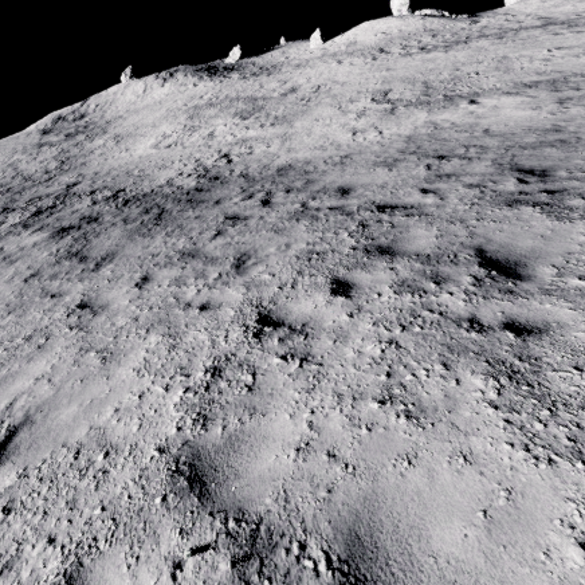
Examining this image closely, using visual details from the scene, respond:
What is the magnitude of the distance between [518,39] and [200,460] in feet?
109

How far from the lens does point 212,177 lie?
56.4 feet

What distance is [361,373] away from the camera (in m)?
3.99

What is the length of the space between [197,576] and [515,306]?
3590 millimetres

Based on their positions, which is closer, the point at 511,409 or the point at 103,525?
the point at 511,409

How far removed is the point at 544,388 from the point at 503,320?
1000 mm

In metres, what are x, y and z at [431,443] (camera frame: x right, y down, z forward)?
(1.00, 1.08, 3.09)

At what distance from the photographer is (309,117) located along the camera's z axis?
25564 millimetres

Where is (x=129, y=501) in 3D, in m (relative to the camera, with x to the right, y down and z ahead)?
(-1.27, 1.62, 3.49)

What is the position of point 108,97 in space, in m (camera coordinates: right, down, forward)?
(-28.31, -30.23, 66.50)

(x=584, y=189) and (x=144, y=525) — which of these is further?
(x=584, y=189)

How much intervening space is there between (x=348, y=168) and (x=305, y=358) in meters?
9.53

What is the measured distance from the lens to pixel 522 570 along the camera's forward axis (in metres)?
2.24

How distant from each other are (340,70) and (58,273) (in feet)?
119

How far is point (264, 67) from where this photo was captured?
60841 mm

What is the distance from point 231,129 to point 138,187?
1277 cm

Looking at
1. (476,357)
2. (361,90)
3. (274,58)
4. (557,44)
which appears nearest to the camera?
(476,357)

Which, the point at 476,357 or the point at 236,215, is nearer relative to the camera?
the point at 476,357

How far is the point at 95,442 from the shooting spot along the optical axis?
14.0 ft

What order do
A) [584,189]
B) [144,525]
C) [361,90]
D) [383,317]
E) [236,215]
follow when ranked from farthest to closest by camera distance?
[361,90] → [236,215] → [584,189] → [383,317] → [144,525]

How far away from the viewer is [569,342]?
358 centimetres

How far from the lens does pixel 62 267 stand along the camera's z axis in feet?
34.0

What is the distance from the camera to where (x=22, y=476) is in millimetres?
4150
